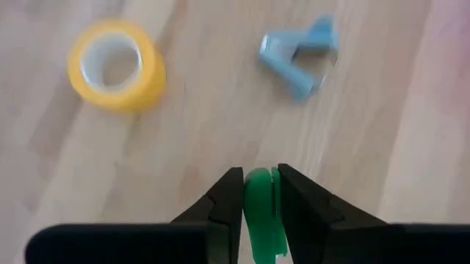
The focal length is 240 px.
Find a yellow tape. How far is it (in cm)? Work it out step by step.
Pixel: (129, 99)
Opposite edges: (68, 66), (164, 66)
Size in the image = 164 - 68 = 96 px
Real size ≈ 6.4 cm
Depth = focal length * real size / size in the image = 240 * 6.4 / 96 = 16.0 cm
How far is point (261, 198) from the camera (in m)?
0.093
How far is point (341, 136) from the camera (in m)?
0.176
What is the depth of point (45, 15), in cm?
19.4
